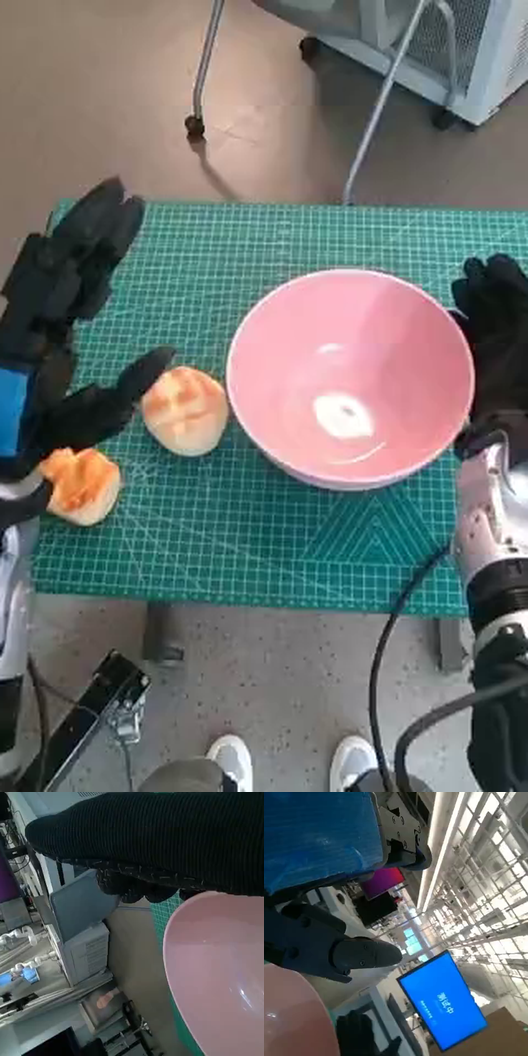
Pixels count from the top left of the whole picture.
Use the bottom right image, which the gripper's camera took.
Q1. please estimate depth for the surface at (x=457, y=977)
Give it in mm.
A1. About 1209 millimetres.

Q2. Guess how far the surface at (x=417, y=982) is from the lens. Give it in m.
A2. 1.204 metres from the camera.

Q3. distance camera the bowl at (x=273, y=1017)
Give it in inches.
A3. Around 12.5 inches.

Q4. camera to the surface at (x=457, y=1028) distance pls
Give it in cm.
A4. Looks like 121.2 centimetres.

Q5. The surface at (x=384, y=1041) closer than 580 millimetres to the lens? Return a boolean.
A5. False

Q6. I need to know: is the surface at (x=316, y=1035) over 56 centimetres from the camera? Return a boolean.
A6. False

